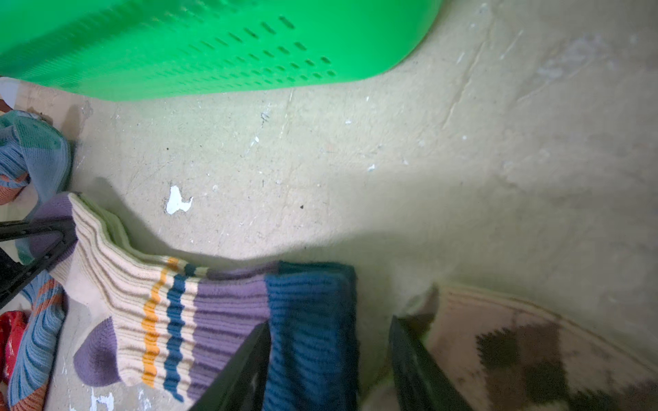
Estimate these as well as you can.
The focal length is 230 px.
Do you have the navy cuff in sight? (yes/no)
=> yes
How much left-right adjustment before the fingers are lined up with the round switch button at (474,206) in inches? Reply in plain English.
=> This photo doesn't show any round switch button.
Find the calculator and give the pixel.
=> There isn't a calculator in this view.
